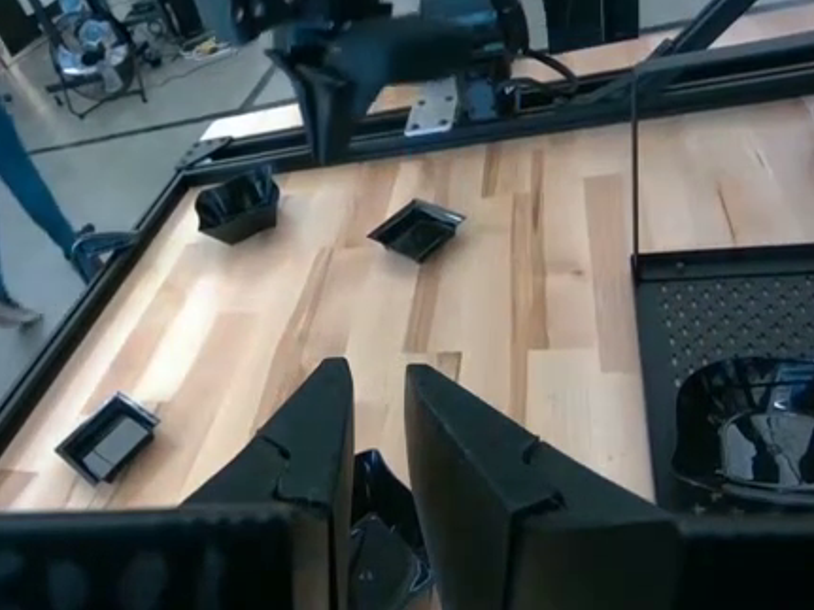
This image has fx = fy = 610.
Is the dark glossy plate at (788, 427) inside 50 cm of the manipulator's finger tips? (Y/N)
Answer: Y
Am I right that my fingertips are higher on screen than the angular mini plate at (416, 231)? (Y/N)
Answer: N
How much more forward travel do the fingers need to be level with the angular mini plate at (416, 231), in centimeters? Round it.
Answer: 42 cm
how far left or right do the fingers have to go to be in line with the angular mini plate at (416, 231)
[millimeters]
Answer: 66 mm right
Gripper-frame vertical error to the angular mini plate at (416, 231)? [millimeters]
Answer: 85 mm down
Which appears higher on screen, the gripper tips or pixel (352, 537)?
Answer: the gripper tips
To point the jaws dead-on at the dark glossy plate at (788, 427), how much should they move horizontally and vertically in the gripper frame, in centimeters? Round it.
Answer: 23 cm right; 12 cm down
